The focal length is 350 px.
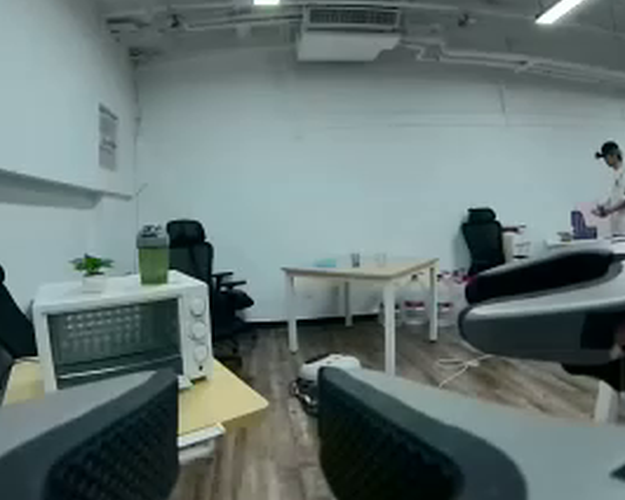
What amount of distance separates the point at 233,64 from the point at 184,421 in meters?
3.757

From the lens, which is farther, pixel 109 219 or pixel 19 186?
pixel 109 219

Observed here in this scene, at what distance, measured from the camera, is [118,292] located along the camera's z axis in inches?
30.68

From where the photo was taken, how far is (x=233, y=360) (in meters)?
2.841

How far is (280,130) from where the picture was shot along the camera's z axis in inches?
143.89

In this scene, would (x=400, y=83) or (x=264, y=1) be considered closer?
(x=264, y=1)

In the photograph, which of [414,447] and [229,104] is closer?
[414,447]

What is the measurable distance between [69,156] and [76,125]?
26.2 centimetres

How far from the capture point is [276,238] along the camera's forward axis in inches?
146.50

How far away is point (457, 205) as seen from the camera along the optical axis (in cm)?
403.4

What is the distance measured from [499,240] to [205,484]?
3735 millimetres

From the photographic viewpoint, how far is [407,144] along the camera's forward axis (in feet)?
12.794

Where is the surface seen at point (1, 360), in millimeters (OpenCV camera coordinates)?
(-1636, 674, 1462)

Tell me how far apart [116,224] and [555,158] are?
5.324m

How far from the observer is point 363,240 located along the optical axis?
12.705 feet

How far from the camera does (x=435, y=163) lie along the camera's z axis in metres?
3.968

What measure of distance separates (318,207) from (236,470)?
270.5 cm

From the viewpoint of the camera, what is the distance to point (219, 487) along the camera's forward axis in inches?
56.68

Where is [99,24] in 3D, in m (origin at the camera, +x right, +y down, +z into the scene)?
(-1.815, -1.952, 2.326)

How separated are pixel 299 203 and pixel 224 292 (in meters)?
1.252

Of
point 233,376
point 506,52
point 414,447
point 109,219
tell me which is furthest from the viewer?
point 506,52

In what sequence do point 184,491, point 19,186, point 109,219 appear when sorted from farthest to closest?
point 109,219, point 19,186, point 184,491

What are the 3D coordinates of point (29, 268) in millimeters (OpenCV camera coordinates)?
(-1742, 176, 1792)
